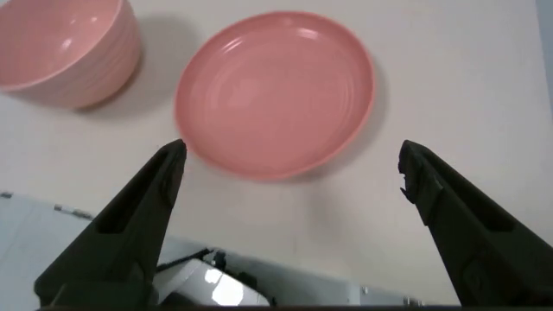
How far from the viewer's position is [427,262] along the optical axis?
0.567 ft

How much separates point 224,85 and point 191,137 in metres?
0.062

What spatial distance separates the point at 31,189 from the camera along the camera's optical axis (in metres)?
0.259

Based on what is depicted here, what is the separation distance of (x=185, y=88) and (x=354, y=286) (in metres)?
0.209

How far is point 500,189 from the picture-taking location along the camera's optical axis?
0.592 ft

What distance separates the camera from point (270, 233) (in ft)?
0.653

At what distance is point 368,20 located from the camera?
0.261m

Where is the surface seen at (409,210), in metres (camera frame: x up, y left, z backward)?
(-0.036, -0.091, -0.187)

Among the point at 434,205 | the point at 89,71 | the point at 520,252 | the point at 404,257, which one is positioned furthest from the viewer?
the point at 89,71

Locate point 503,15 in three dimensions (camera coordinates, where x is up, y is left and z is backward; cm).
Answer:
(11.9, -19.6, -23.4)

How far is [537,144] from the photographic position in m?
0.187

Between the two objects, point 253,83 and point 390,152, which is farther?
point 253,83

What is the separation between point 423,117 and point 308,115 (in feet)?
0.287

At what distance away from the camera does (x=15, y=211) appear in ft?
3.956

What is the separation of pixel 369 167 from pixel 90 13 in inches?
11.99

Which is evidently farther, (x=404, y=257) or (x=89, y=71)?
(x=89, y=71)

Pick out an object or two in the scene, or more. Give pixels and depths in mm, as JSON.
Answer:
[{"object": "pink bowl", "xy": [60, 43], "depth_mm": 298}, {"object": "pink plate", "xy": [276, 91], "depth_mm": 248}, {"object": "counter", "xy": [458, 104], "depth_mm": 210}]

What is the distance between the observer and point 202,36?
0.297 meters
